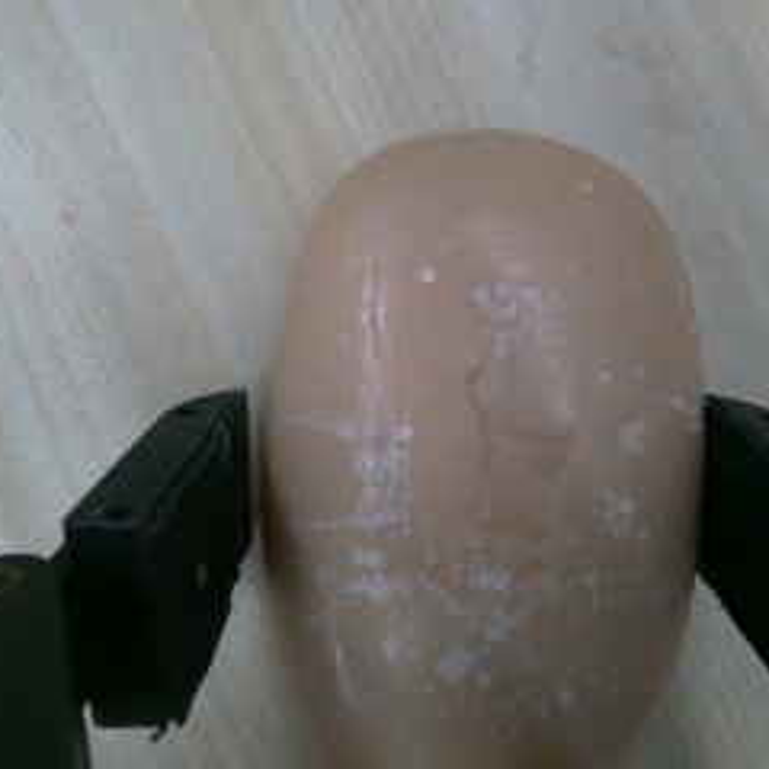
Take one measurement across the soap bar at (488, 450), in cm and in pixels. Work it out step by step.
Physical span ≈ 4.9 cm
Edge pixels: (267, 450), (700, 450)
Apparent span = 700 − 267 = 433 px
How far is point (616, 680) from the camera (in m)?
0.074
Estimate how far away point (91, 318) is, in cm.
10.6
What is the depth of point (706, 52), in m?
0.112
